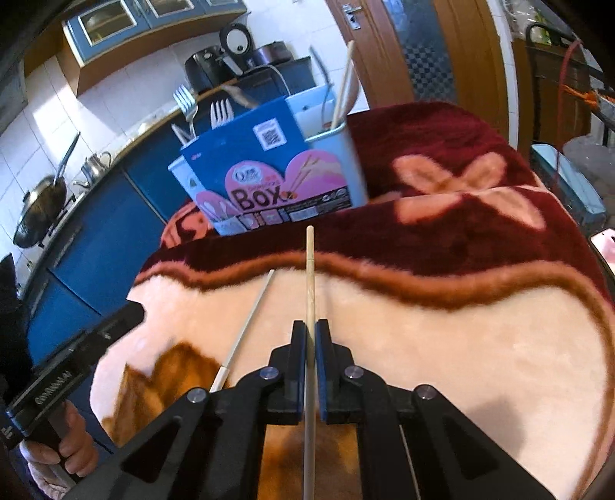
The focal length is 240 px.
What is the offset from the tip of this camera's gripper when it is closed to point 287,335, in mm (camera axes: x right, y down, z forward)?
(-15, 10, 26)

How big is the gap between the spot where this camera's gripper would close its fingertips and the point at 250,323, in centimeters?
6.4

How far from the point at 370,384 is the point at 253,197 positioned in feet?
0.62

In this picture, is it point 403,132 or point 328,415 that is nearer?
point 328,415

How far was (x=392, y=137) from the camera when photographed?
0.28 m

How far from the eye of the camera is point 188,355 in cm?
17.7

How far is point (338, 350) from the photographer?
9.5 cm

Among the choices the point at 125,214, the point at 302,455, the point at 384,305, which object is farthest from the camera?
the point at 125,214

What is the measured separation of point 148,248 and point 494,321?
0.82 metres

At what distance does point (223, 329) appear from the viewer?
180 millimetres

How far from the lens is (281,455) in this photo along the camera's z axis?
0.335 feet

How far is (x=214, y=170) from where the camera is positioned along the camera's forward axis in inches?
7.69

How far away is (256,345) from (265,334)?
0.034 feet

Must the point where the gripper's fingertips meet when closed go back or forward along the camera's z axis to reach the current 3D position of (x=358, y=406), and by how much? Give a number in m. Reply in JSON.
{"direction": "back", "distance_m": 0.063}

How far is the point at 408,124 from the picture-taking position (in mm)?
290

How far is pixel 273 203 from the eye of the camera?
8.44 inches

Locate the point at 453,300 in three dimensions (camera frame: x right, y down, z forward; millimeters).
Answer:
(88, 20, 122)

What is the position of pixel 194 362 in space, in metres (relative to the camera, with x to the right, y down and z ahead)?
(-0.095, 0.079, 0.170)

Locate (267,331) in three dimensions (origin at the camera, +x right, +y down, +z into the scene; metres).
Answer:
(-0.029, 0.046, 0.162)

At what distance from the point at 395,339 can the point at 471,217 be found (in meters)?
0.12

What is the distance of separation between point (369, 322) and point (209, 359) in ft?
0.41

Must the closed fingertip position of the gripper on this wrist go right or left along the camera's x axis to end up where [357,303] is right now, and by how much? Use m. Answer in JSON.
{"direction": "right", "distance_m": 0.031}

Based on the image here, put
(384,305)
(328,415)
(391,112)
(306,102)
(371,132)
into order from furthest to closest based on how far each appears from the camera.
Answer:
(391,112) → (371,132) → (306,102) → (384,305) → (328,415)

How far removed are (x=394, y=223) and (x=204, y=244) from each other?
0.728ft

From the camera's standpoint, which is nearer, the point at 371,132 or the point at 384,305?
the point at 384,305

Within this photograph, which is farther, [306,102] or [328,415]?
[306,102]

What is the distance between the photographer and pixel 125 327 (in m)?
0.13
